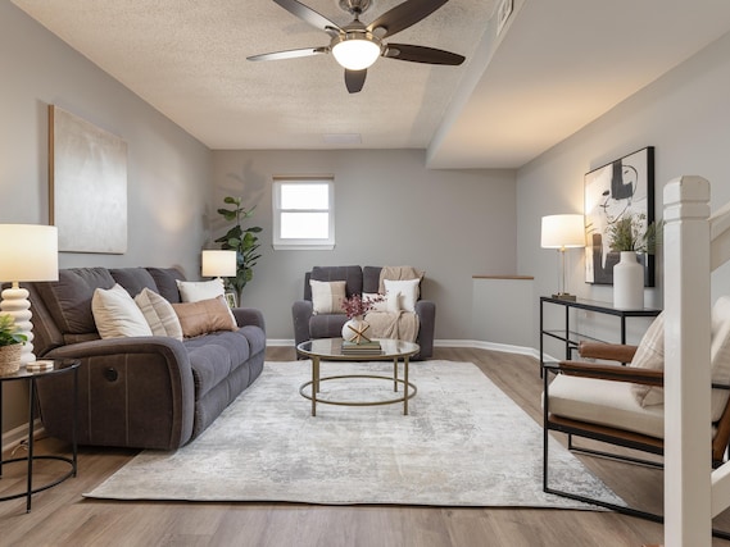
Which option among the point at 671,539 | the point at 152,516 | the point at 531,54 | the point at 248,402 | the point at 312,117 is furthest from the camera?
the point at 312,117

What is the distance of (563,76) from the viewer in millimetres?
3292

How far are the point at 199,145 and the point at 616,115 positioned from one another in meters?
4.42

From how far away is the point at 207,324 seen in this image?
150 inches

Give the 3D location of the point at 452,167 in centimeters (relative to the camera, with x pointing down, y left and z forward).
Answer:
(-134, -109, 631)

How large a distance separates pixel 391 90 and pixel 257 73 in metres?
1.14

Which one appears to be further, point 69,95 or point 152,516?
point 69,95

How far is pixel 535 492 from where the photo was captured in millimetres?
2252

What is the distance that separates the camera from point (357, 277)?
6.00 meters

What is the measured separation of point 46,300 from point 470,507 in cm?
248

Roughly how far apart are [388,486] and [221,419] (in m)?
1.41

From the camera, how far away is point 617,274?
11.2 feet

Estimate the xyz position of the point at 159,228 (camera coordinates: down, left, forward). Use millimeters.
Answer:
(-433, 1981, 4758)

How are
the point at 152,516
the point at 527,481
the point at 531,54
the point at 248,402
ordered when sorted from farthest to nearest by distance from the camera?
the point at 248,402
the point at 531,54
the point at 527,481
the point at 152,516

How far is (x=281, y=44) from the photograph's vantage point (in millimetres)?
3360

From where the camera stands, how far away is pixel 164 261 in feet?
16.0

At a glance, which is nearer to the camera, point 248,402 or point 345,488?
point 345,488

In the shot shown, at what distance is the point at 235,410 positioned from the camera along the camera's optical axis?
135 inches

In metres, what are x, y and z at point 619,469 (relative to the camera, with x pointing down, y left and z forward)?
(0.99, -1.28, 2.55)

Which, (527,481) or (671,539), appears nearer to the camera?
(671,539)

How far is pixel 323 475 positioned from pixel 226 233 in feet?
14.8

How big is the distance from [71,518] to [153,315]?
59.1 inches

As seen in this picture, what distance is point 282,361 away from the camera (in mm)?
5256
